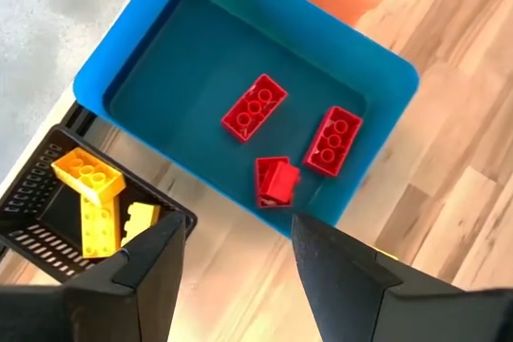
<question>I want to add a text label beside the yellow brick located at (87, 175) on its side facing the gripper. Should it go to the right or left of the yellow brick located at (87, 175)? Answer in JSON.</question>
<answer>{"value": "right"}</answer>
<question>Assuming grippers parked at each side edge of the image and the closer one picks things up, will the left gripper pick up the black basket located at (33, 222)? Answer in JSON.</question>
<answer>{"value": "yes"}</answer>
